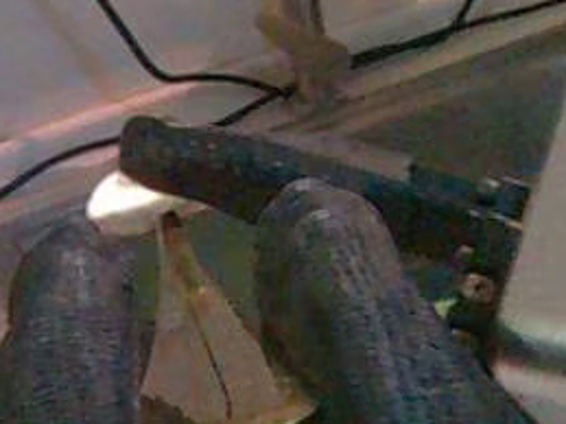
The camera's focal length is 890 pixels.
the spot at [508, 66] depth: 650 millimeters.
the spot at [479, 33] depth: 716 millimeters.
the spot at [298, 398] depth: 86 millimeters.
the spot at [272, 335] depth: 99 millimeters.
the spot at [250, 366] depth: 98 millimeters.
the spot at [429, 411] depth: 68 millimeters.
